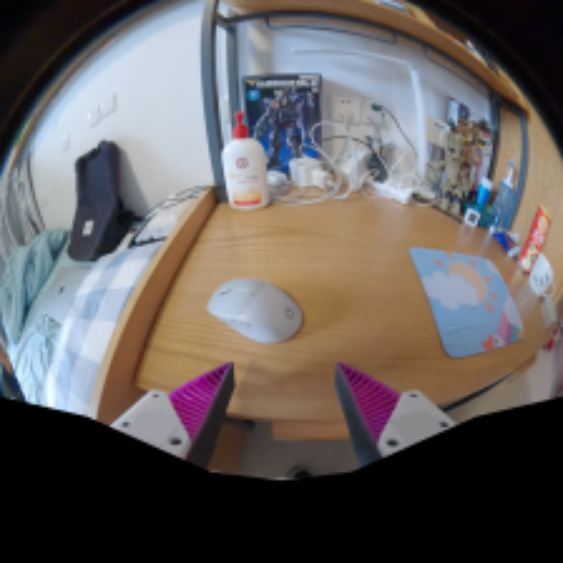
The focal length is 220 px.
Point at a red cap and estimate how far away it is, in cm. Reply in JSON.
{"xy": [240, 131], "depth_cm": 31.6}
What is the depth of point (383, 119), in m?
0.441
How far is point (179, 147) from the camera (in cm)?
56.0
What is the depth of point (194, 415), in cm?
8.3
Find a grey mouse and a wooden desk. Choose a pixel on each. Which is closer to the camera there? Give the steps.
Grey mouse: at (255, 310), depth ≈ 22.7 cm
Wooden desk: at (340, 265), depth ≈ 31.6 cm
Depths: 22.7 < 31.6
Answer: grey mouse
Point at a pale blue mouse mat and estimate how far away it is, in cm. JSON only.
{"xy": [468, 297], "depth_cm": 25.6}
